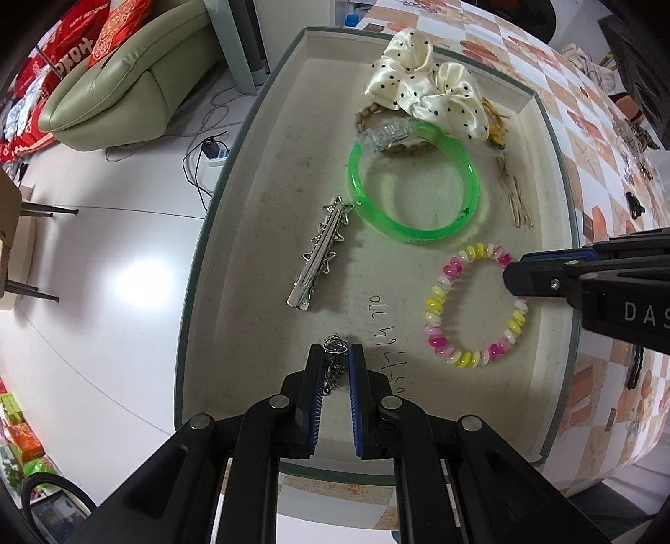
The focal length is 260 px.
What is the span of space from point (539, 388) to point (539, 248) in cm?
9.5

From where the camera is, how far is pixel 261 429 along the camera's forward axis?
60 millimetres

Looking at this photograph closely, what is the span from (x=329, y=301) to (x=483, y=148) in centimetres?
15.6

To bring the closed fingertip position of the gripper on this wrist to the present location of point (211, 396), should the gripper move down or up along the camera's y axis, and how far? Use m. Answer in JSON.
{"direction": "down", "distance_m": 0.026}

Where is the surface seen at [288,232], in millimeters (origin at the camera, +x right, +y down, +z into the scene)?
(-27, -29, 137)

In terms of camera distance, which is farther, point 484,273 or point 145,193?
point 145,193

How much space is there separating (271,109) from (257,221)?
0.077 meters

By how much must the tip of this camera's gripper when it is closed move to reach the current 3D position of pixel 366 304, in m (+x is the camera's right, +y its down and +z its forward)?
(0.014, -0.025, 0.000)

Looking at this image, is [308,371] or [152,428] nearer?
[308,371]

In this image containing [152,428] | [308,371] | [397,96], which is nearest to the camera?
[308,371]

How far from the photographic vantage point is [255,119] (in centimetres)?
11.9

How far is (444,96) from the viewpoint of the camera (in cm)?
10.5

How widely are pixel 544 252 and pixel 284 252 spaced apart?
0.147 meters

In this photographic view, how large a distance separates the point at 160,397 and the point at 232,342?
81.9 centimetres

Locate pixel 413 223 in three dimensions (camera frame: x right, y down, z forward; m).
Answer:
(0.042, -0.035, 0.137)

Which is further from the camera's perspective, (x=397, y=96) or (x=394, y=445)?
(x=397, y=96)

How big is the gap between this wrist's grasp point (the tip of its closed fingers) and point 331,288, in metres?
0.034

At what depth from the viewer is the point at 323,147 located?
14.5 centimetres

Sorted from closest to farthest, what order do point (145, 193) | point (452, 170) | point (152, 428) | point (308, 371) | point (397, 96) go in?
point (308, 371) → point (397, 96) → point (452, 170) → point (152, 428) → point (145, 193)

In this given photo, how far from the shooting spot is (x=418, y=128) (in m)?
0.125

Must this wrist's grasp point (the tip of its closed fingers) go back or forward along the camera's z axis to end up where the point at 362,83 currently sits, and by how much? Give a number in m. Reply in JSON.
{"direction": "forward", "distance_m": 0.023}

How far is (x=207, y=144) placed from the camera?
67.7 cm

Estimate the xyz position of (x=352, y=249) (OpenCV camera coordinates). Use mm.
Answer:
(7, -19, 134)

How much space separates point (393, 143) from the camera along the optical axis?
14.0 cm

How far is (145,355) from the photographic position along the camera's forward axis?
0.663 m

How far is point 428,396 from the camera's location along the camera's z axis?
12.6cm

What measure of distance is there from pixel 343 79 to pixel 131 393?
3.431 ft
